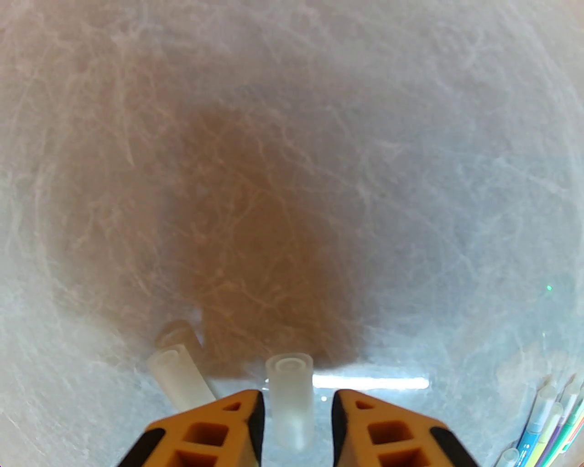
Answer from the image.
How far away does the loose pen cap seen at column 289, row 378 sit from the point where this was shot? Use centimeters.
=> approximately 9.7 centimeters
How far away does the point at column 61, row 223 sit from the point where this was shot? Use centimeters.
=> approximately 8.5 centimeters
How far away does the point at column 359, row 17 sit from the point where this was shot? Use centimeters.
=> approximately 7.9 centimeters
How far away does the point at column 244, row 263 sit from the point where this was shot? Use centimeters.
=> approximately 9.3 centimeters
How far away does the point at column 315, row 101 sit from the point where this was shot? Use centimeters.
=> approximately 8.5 centimeters
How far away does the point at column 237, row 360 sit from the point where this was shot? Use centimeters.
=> approximately 9.9 centimeters
